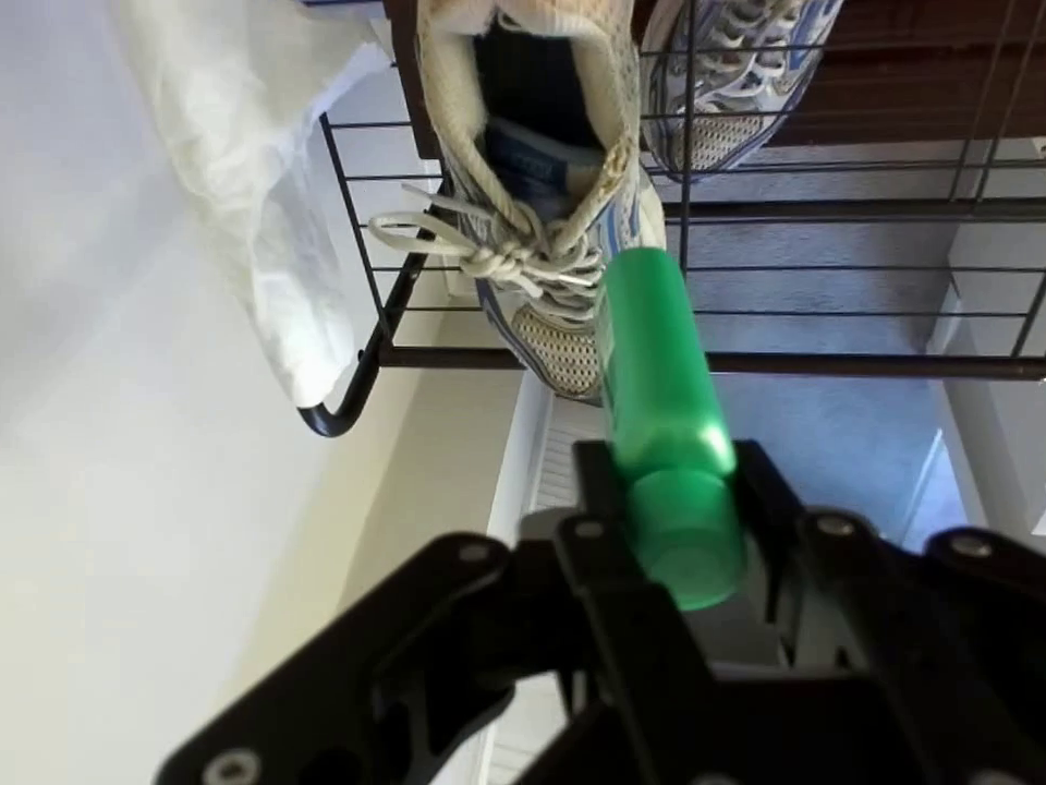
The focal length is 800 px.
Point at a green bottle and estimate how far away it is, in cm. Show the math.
Location: (663, 361)
Edges: (610, 441), (722, 416)
Size in pixels = √((722 − 610)² + (441 − 416)²) = 115 px
Physical size ≈ 2.3 cm
Depth = focal length × physical size ÷ size in pixels = 800 × 2.3 ÷ 115 = 16.0 cm
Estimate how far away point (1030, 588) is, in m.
0.110
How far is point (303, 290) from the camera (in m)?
0.395
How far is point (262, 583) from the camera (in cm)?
100.9
